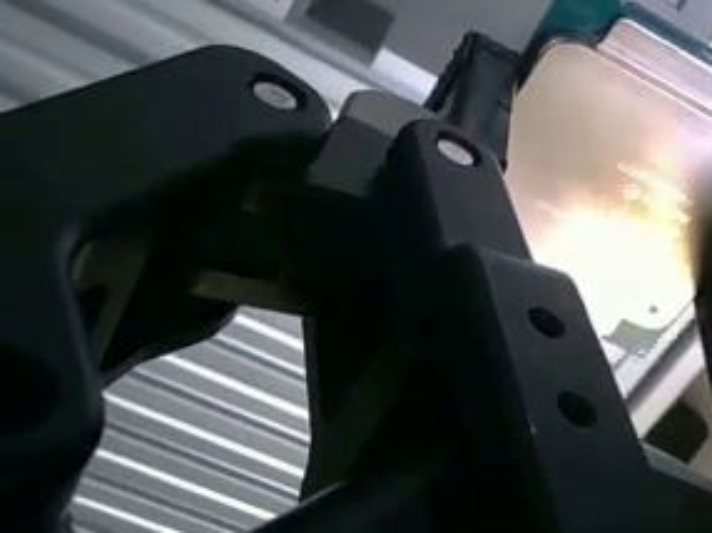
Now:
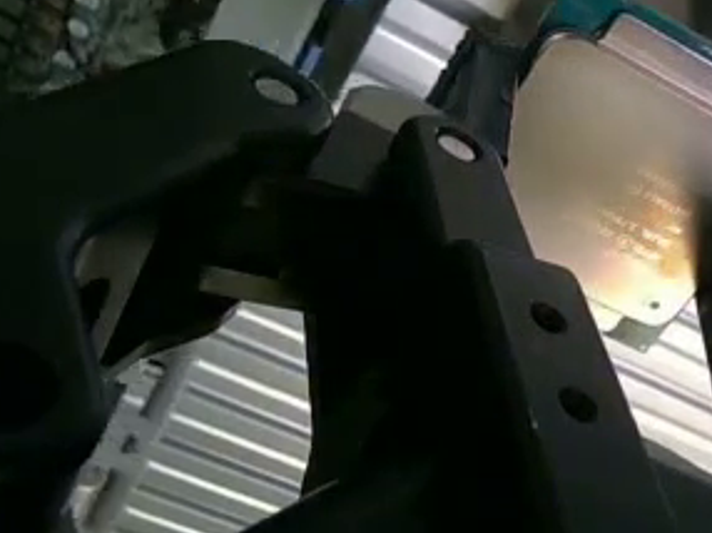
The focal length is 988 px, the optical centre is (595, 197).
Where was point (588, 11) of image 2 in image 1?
moved
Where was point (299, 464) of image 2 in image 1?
hidden
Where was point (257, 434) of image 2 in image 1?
out of view
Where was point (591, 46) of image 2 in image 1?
moved
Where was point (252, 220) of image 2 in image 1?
on the gripper
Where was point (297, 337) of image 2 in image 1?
out of view
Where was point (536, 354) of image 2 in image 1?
on the gripper
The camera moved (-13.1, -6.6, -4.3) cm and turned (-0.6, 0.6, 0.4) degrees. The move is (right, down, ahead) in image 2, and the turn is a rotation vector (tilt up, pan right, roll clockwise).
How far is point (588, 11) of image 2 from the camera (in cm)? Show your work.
In image 1: it moved, so can't triangulate
Depth by eye ≈ 13.3 cm
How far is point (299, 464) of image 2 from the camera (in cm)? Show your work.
In image 1: hidden, so can't triangulate
Depth by eye ≈ 50.3 cm
